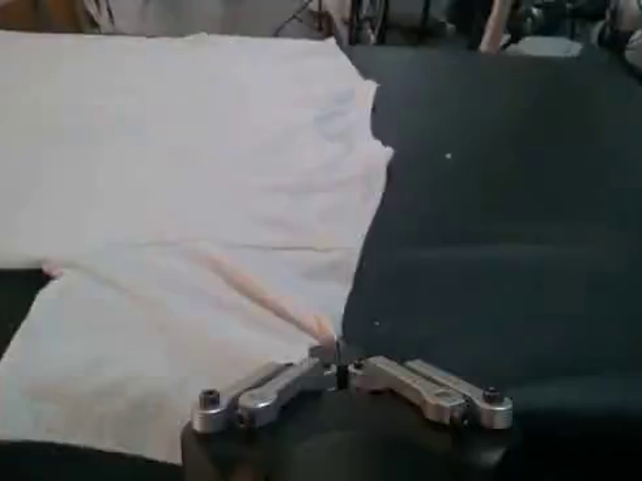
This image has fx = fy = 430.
(1) Quick check: how far is the surface at (114, 25) from the surface at (375, 140)? Reply in plain English.
Solution: They're about 3.715 m apart.
(2) Quick check: how far is the surface at (115, 284) from the surface at (79, 361)? Reply in plain English.
Solution: They're about 0.057 m apart.
(3) Quick check: how far is the surface at (88, 93) from the surface at (224, 88)? Reply in plain English.
Solution: They're about 0.155 m apart.
(4) Is the camera closer to the surface at (115, 284) than to the surface at (375, 140)?
Solution: yes
(5) How far away does the surface at (88, 93) sit from the point where this was shot? Reply in plain English.
Solution: It's about 0.489 m away.
(6) Which one is farther, camera-wise: the surface at (114, 25) or the surface at (224, 88)? Reply in plain English.
Solution: The surface at (114, 25).
(7) What's the camera's distance to the surface at (79, 361)? Reply in plain English.
Solution: Estimated at 0.229 m.
(8) In this picture, how far from the camera is the surface at (119, 356)? Reply in plain English.
Solution: The depth is 0.234 m.
